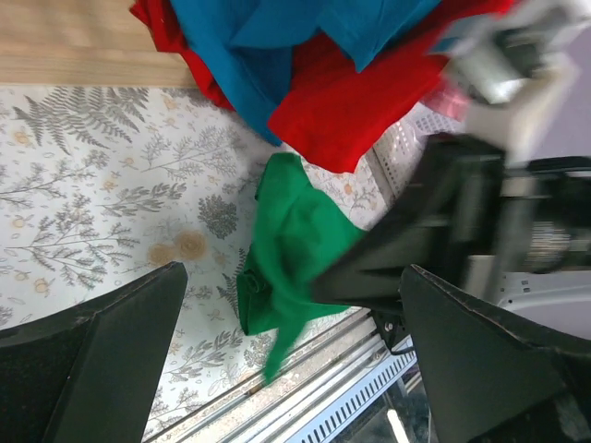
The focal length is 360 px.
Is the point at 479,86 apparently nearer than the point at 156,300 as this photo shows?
No

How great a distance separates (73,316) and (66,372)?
0.71 inches

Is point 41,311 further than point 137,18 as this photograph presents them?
No

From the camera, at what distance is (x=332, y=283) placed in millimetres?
220

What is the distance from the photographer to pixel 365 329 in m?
0.587

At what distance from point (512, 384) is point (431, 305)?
44 millimetres

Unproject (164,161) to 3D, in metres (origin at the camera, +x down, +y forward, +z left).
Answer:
(-0.086, 0.469, 0.174)

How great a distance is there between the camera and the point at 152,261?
1.387 feet

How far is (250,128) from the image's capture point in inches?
22.46

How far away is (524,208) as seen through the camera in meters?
0.168

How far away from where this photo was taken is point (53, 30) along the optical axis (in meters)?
0.429

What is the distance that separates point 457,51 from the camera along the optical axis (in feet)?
0.553

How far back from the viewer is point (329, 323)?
0.549 metres

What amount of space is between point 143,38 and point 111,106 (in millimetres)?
125

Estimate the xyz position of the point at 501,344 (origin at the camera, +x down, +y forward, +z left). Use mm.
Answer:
(26, 77, -44)

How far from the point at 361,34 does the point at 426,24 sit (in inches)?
3.40

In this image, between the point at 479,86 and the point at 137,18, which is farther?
the point at 137,18

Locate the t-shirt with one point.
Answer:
[295, 240]
